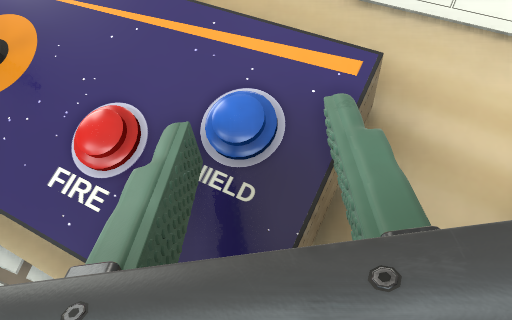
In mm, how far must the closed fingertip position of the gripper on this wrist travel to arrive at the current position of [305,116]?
39

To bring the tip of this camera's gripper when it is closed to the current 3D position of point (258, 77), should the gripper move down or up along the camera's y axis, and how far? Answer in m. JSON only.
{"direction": "up", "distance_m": 0.030}

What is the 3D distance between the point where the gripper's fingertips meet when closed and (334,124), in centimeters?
3.6

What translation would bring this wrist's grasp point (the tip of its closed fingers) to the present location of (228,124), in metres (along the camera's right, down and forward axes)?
(-0.014, -0.005, 0.024)

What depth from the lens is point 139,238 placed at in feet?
0.320

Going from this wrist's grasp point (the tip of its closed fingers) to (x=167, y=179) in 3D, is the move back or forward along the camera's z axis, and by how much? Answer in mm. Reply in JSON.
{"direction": "back", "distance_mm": 34}

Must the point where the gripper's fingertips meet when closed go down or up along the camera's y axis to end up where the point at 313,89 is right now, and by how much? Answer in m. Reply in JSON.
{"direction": "up", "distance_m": 0.023}

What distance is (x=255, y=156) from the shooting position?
18.1cm

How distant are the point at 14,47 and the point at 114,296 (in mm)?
227

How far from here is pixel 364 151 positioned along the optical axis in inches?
4.22

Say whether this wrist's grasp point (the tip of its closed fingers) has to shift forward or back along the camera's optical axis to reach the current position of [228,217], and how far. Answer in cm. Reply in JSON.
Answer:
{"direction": "forward", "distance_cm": 2.1}

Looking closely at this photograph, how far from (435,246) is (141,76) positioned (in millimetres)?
183

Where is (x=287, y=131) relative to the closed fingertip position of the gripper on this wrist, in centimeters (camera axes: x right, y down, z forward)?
(1.3, -0.2, 3.0)

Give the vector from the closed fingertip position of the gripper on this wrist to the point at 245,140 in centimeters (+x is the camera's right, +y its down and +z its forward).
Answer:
(-0.6, 0.3, 2.2)

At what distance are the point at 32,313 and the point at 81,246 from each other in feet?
0.404

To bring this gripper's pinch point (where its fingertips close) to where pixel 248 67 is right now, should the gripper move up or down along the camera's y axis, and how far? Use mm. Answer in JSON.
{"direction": "up", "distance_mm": 36}

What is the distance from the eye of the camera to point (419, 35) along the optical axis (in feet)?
0.823

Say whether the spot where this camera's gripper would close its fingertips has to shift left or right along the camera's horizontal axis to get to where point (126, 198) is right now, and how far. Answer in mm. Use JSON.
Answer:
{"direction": "left", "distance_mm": 39}

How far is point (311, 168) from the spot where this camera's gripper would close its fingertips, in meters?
0.035

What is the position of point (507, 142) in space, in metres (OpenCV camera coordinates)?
(0.141, -0.010, 0.217)
